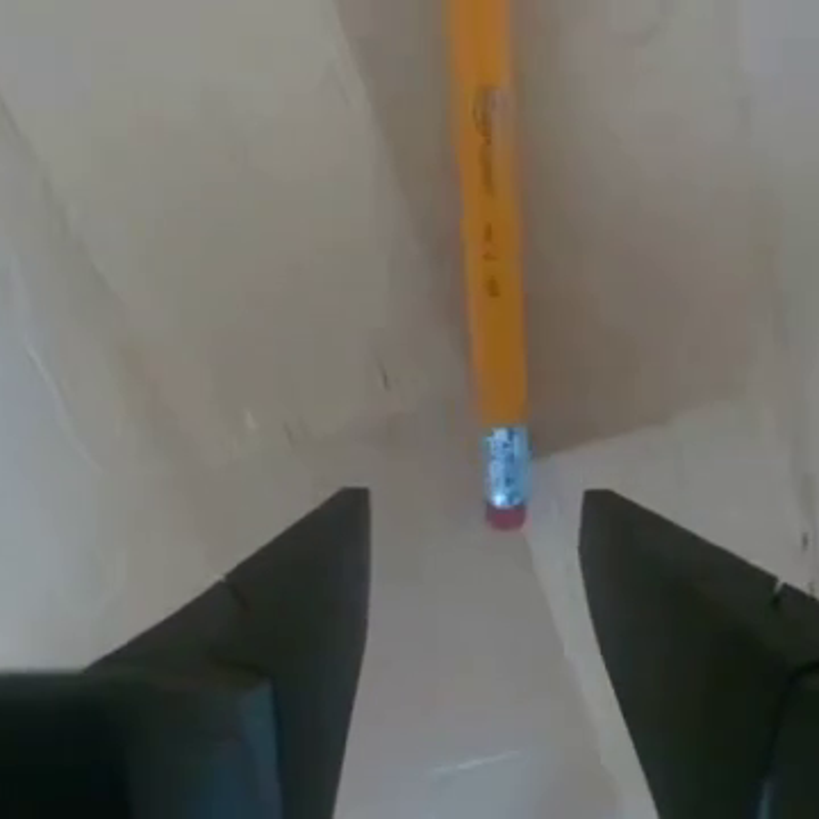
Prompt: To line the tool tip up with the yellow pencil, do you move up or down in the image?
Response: up

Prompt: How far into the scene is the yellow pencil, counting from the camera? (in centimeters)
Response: 9.6

